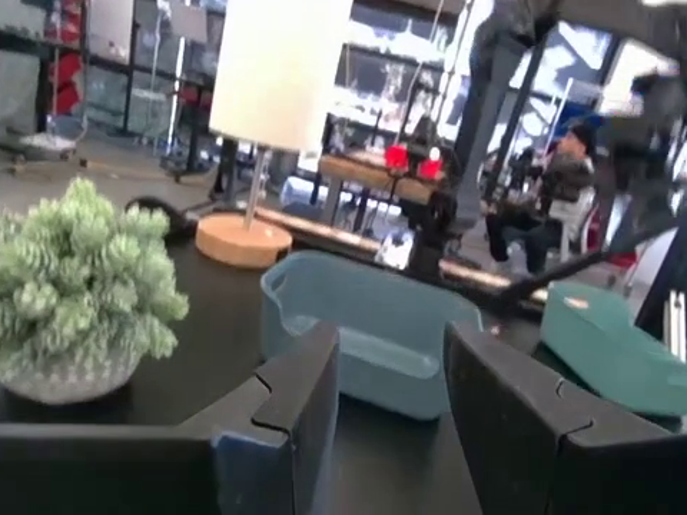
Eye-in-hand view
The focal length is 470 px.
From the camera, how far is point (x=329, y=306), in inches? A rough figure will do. 20 inches from the camera.
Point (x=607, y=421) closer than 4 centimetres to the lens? No
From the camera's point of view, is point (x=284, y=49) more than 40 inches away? No
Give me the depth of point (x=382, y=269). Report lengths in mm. Close to 711 millimetres.
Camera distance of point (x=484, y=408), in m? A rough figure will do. Close to 0.08 metres.
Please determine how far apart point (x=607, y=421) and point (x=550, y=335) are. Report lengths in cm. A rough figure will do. 55 centimetres
